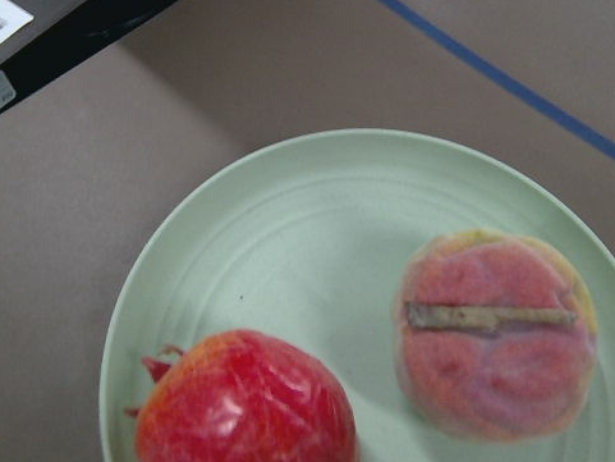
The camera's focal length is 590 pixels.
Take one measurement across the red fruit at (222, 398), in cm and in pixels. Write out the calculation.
Physical size: about 7.0 cm
Opposite edges: (148, 398), (347, 398)
Apparent size = 347 - 148 = 199 px
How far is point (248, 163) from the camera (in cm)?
29.3
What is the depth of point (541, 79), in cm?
35.6
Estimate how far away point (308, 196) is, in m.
0.300
